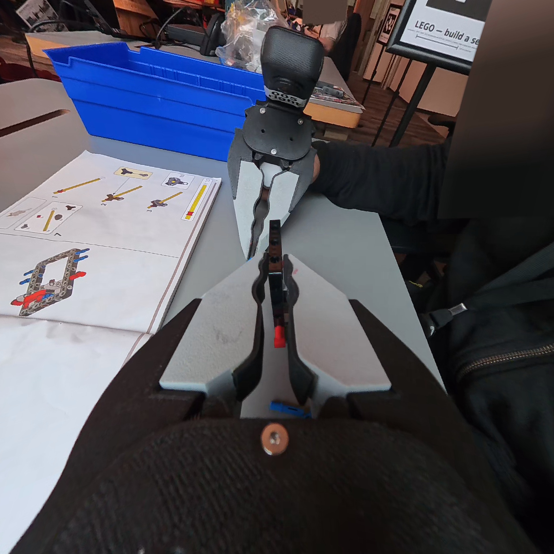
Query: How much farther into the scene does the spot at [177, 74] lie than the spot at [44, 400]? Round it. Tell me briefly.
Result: Depth-wise, the spot at [177, 74] exceeds the spot at [44, 400] by 33 cm.
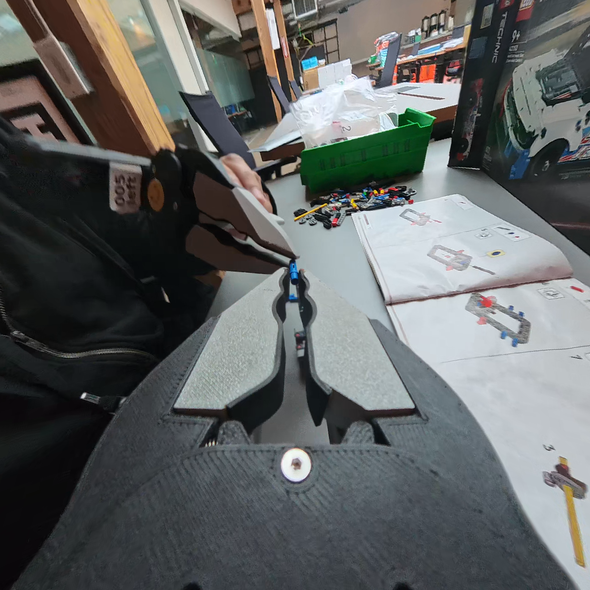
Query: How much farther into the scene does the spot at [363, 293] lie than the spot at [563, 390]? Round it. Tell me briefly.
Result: Depth-wise, the spot at [363, 293] exceeds the spot at [563, 390] by 13 cm.
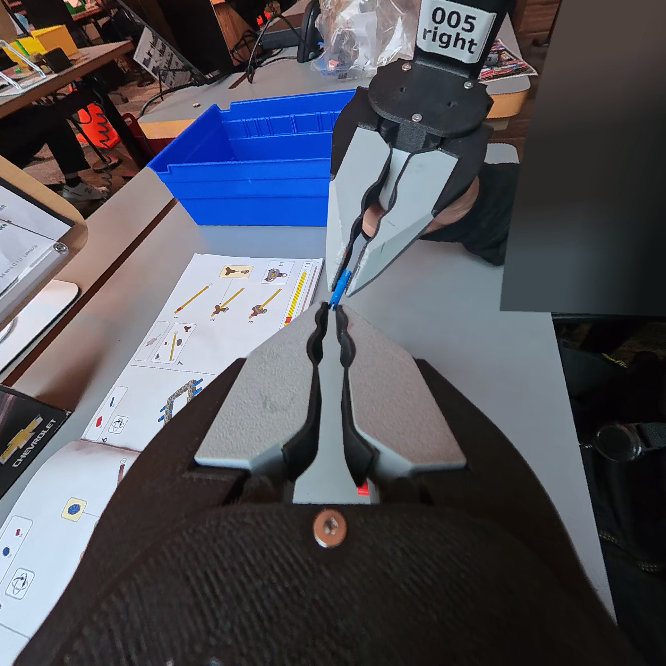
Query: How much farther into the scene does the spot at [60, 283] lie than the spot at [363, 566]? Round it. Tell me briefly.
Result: Depth-wise, the spot at [60, 283] exceeds the spot at [363, 566] by 38 cm.
